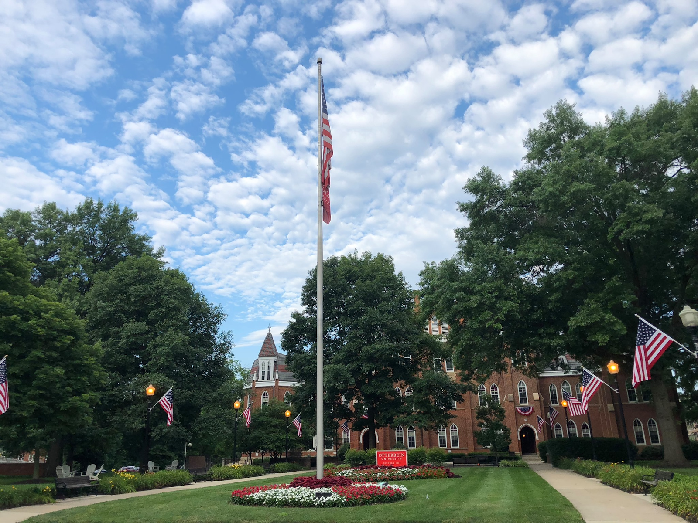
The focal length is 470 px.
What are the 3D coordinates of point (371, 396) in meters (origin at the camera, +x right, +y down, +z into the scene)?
(1.73, 10.39, 36.06)

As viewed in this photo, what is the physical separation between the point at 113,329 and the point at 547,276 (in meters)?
26.3

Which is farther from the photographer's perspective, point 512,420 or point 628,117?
point 512,420

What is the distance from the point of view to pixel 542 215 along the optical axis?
83.7 feet

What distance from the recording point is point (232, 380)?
36.1 meters

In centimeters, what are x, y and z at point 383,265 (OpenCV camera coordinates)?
(285, 35, 3906)

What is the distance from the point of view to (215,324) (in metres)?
35.8

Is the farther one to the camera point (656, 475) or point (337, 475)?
point (337, 475)

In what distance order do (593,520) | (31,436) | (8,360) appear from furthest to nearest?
(31,436) → (8,360) → (593,520)

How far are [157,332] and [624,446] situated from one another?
3107 cm

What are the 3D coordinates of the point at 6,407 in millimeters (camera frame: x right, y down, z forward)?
(-11049, 4711, 15133)

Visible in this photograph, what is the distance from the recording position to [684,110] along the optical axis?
866 inches

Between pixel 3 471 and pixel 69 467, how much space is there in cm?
2642

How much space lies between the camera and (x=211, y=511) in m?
12.5

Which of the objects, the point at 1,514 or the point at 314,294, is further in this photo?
the point at 314,294

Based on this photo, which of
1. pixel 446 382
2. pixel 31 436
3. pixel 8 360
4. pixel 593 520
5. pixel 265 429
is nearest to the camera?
pixel 593 520

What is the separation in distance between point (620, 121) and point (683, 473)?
55.0ft

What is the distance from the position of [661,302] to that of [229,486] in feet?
80.1

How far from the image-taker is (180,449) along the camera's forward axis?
4019 cm

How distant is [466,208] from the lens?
27.9m

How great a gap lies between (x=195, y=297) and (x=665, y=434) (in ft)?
99.6

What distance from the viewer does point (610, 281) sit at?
2197 centimetres

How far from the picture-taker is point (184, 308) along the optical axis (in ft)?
104
